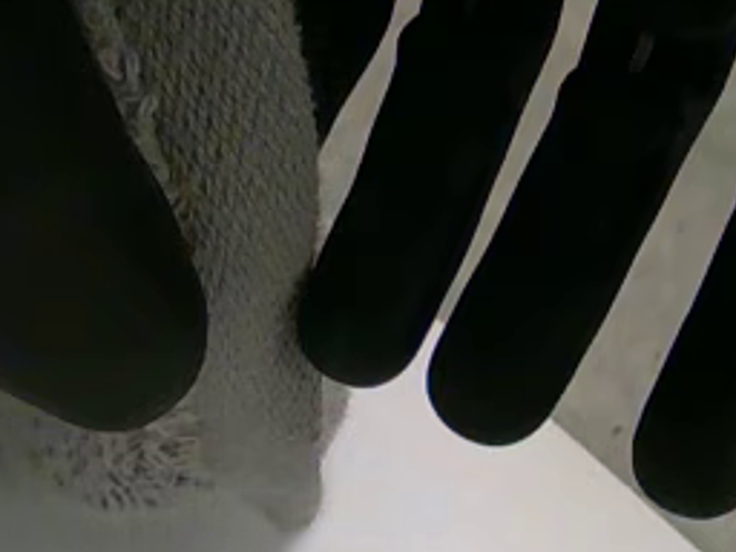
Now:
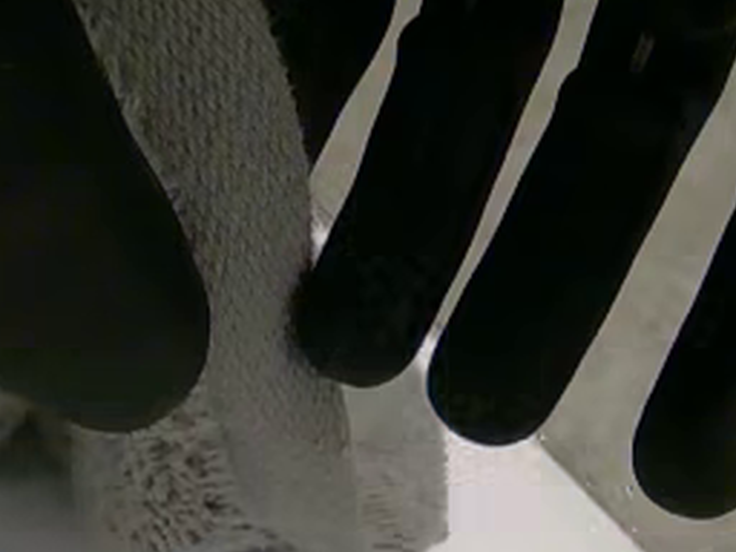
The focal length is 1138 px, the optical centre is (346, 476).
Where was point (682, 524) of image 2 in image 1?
[600, 398]
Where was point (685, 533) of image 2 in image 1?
[604, 406]
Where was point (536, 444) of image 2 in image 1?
hidden
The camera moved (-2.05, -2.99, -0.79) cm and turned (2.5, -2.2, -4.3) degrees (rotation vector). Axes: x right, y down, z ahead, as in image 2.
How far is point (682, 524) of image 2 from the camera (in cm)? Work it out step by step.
Same point in image 1: (600, 398)
Lens distortion: small
With the camera's turn undone = (600, 398) rotated by (-2.5, 2.2, 4.3) degrees = (649, 468)
Shift in y = 468 - 524 = -56 px
Pixels from centre = 468 - 476 = -8 px
Depth = (focal length * move down - pixels from centre * move ahead) / shift = (1138 * (-2.99) - (-8) * (-0.79)) / (-56) = (-3402.62 - 6.32) / (-56) = -3408.94 / (-56) = 60.9 cm
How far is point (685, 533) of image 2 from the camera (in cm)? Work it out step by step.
Same point in image 1: (604, 406)
Lens distortion: small
With the camera's turn undone = (604, 406) rotated by (-2.5, 2.2, 4.3) degrees = (653, 477)
Shift in y = 477 - 533 = -56 px
Pixels from centre = 477 - 476 = 1 px
Depth = (focal length * move down - pixels from centre * move ahead) / shift = (1138 * (-2.99) - 1 * (-0.79)) / (-56) = (-3402.62 - (-0.79)) / (-56) = -3401.83 / (-56) = 60.7 cm
